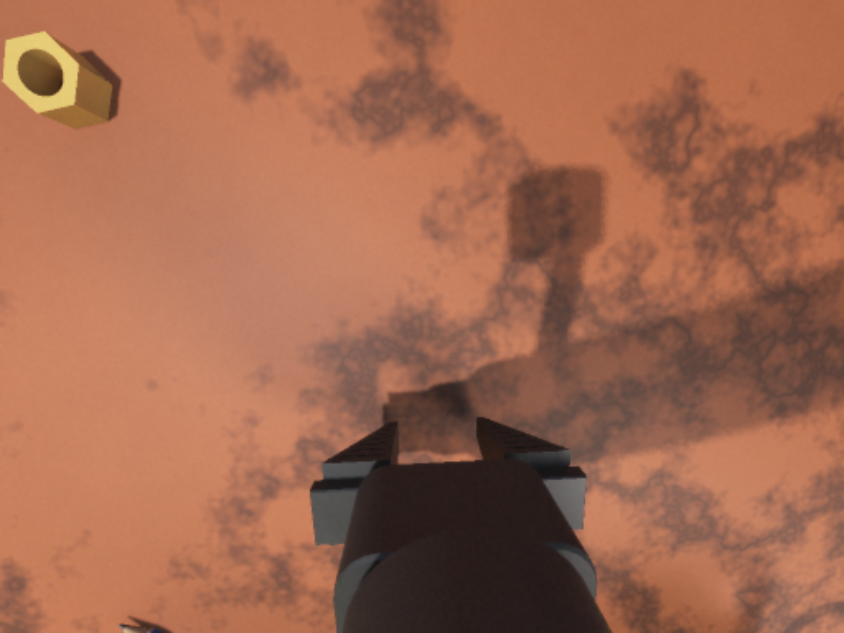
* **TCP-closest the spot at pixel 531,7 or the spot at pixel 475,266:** The spot at pixel 475,266.
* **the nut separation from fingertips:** 229 millimeters.
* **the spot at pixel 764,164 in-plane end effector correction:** 164 millimeters right, 135 millimeters up.
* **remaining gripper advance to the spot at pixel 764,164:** 11 millimeters.
